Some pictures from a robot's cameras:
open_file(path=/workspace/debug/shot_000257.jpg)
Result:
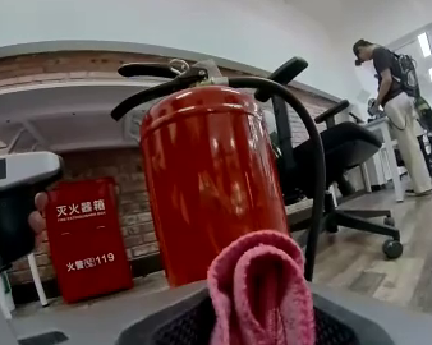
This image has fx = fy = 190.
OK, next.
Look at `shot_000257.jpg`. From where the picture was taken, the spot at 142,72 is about 22.1 cm away.
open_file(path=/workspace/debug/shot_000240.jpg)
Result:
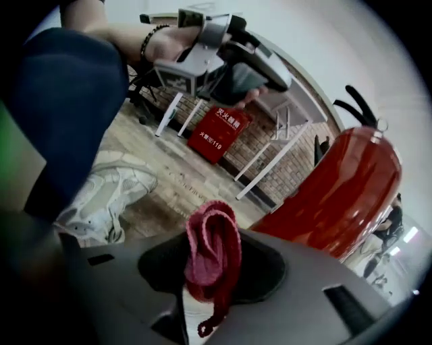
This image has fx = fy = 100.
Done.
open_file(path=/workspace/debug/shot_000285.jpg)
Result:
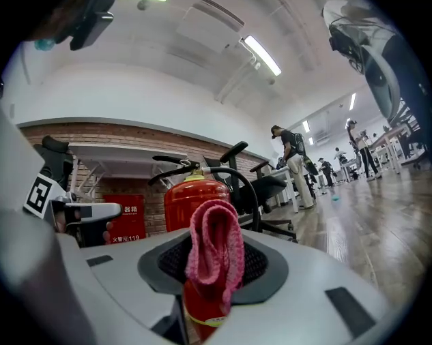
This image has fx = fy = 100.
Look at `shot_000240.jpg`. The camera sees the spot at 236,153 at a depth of 104.3 cm.
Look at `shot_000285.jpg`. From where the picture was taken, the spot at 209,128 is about 167.4 cm away.
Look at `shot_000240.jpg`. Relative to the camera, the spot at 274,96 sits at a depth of 53.3 cm.
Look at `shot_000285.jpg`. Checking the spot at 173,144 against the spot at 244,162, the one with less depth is the spot at 173,144.
